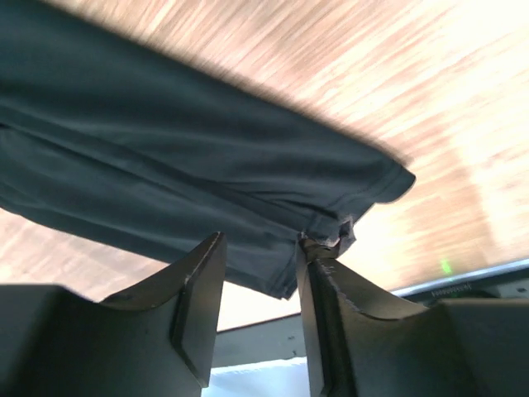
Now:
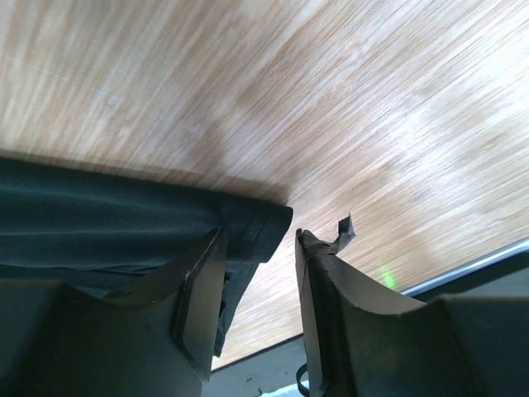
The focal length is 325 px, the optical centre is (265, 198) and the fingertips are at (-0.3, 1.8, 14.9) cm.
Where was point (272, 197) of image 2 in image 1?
[402, 163]
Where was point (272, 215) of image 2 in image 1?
[398, 178]
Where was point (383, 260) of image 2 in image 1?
[458, 239]
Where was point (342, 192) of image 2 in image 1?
[454, 170]
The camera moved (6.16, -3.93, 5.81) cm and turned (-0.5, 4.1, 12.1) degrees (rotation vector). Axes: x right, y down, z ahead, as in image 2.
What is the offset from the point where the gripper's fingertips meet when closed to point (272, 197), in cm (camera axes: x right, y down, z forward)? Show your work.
Match in image 1: (402, 163)
Lens distortion: small
With the camera's turn undone = (402, 163) rotated by (0.5, -4.1, -12.1) degrees = (365, 136)
Disparity in x = 365 − 272 = 93 px
Pixels from centre = 365 − 265 = 100 px
Depth = (focal length × move right − pixels from centre × move ahead) ÷ disparity = (325 × 6.16 − 100 × 5.81) ÷ 93 = (2002 − 581) ÷ 93 = 1421 ÷ 93 = 15.3 cm
Right of the camera = (x − centre x) × depth ÷ focal length = (272 − 265) × 15.3 ÷ 325 = 0.3 cm
Down from the camera = (y − centre y) × depth ÷ focal length = (197 − 198) × 15.3 ÷ 325 = 0.0 cm
From the fingertips = (right, down, depth) − fingertips = (0.3, 0.0, 15.3) − (-0.3, 1.8, 14.9) = (0.6, -1.8, 0.4) cm
Is that point where the fingertips would close? no
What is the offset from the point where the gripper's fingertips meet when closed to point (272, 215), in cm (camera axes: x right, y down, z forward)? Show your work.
Match in image 1: (398, 178)
Lens distortion: small
With the camera's turn undone = (398, 178) rotated by (0.5, -4.1, -12.1) degrees = (365, 151)
Disparity in x = 365 − 272 = 93 px
Pixels from centre = 365 − 265 = 100 px
Depth = (focal length × move right − pixels from centre × move ahead) ÷ disparity = (325 × 6.16 − 100 × 5.81) ÷ 93 = (2002 − 581) ÷ 93 = 1421 ÷ 93 = 15.3 cm
Right of the camera = (x − centre x) × depth ÷ focal length = (272 − 265) × 15.3 ÷ 325 = 0.3 cm
Down from the camera = (y − centre y) × depth ÷ focal length = (215 − 198) × 15.3 ÷ 325 = 0.8 cm
From the fingertips = (right, down, depth) − fingertips = (0.3, 0.8, 15.3) − (-0.3, 1.8, 14.9) = (0.6, -1.0, 0.4) cm
Is that point where the fingertips would close? maybe
